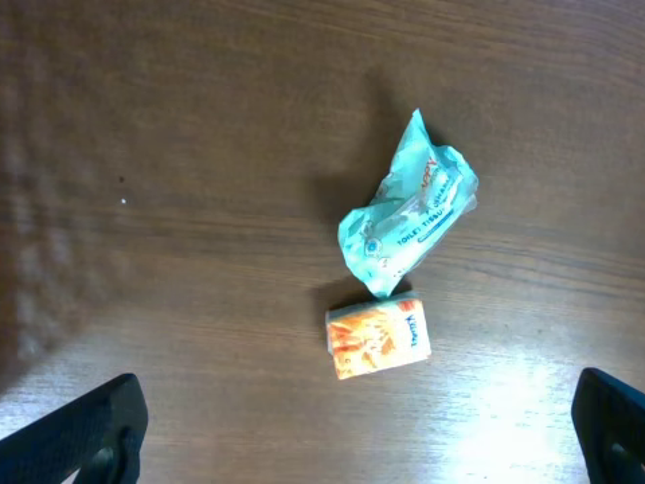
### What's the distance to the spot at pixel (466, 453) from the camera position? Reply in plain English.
The spot at pixel (466, 453) sits about 38.9cm away.

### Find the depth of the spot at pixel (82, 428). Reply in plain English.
It's roughly 7.8cm from the lens.

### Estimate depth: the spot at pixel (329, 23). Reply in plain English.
It's roughly 29.9cm from the lens.

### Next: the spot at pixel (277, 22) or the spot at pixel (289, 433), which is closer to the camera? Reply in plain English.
Should be the spot at pixel (277, 22).

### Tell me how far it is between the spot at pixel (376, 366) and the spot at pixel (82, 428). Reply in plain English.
Roughly 27.9cm in a straight line.

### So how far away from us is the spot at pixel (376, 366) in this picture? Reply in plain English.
Its depth is about 33.6cm.

